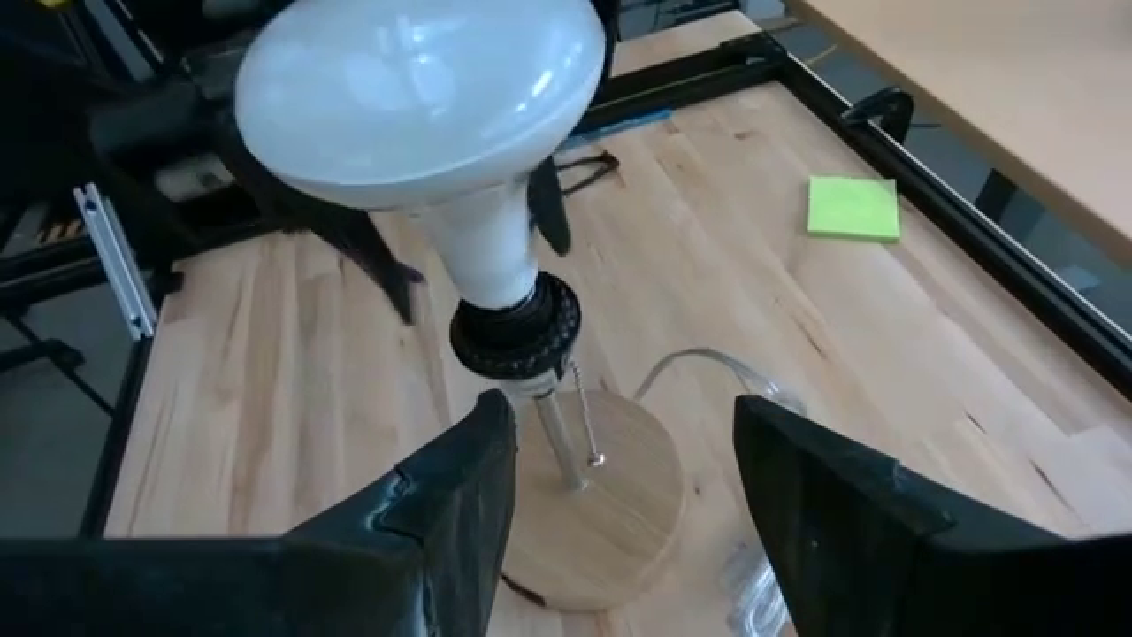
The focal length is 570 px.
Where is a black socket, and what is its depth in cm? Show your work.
Pixel: (515, 331)
Endpoints: (457, 355), (578, 311)
Span in pixels = √((578 - 457)² + (355 - 311)²) = 129 px
True span ≈ 5.4 cm
Distance from the camera = focal length × true span / span in pixels = 570 × 5.4 / 129 = 23.9 cm
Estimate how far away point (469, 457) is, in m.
0.08
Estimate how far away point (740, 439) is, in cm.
10.4
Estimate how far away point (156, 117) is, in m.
0.18
